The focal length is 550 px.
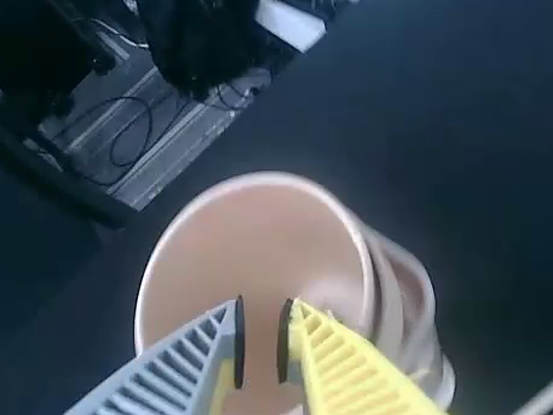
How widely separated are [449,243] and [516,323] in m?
0.063

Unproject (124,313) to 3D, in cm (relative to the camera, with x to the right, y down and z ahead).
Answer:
(-11.8, 8.3, 43.1)

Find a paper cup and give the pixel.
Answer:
[272,254]

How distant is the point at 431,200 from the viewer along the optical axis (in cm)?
36.9

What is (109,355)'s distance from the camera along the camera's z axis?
1.372 ft

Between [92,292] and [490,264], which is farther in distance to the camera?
[92,292]

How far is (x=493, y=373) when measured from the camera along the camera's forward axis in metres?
0.312

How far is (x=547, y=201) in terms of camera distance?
0.337 m

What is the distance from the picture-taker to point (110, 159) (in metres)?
1.509

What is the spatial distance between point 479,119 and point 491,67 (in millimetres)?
44

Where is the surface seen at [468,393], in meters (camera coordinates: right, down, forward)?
(0.112, 0.109, 0.317)

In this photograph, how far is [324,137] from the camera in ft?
1.406

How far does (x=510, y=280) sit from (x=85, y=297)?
0.322 m

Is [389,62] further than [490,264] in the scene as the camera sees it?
Yes

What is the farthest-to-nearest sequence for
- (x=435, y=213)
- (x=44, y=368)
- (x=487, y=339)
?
(x=44, y=368) → (x=435, y=213) → (x=487, y=339)

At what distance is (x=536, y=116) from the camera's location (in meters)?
0.364

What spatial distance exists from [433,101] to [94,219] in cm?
42.2

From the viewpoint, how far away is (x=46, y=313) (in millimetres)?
461
